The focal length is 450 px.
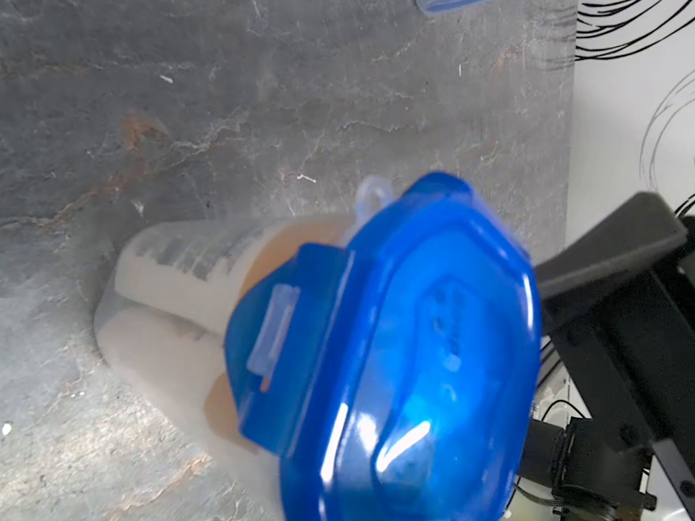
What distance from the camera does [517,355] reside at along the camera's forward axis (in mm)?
115

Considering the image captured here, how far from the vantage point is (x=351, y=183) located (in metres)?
0.293

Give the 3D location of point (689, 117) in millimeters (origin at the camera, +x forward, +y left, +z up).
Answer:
(614, -447, 173)

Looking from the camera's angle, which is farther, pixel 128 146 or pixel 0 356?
pixel 128 146

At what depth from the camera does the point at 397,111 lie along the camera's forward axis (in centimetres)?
32.6

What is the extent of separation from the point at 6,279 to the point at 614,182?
735mm

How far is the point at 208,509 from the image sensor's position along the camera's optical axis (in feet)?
0.730

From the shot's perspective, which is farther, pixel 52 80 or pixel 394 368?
pixel 52 80

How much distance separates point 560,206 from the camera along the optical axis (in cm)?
64.1

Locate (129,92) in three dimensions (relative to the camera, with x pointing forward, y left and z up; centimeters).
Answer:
(18.2, 8.9, 6.3)

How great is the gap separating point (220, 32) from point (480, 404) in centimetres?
19.2

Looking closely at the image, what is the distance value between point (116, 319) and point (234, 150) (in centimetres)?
9.7

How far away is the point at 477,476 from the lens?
0.356 feet

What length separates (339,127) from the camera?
28.1cm

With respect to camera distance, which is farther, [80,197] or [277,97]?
[277,97]

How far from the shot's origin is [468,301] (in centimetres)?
10.4

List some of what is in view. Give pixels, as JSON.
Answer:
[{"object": "kit", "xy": [173, 297]}]

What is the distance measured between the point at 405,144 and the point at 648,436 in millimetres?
234
